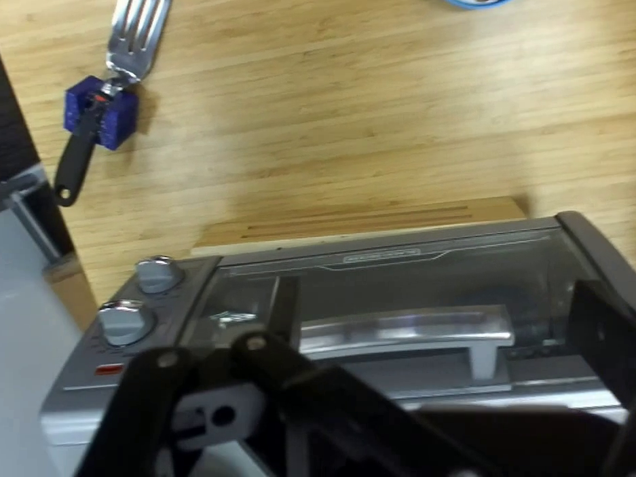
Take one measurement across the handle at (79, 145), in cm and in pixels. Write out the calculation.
Real span ≈ 11.2 cm
Edges: (60, 205), (97, 93)
Span in pixels = √((97 - 60)² + (205 - 93)²) = 118 px
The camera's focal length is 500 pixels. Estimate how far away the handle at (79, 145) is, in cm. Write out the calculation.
Depth = focal length · real span / span in pixels = 500 · 11.2 / 118 = 47.5 cm
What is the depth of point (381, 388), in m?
0.274
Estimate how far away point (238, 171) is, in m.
0.490
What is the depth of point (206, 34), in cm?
44.7
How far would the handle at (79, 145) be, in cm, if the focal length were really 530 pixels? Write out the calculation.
Depth = focal length · real span / span in pixels = 530 · 11.2 / 118 = 50.3 cm
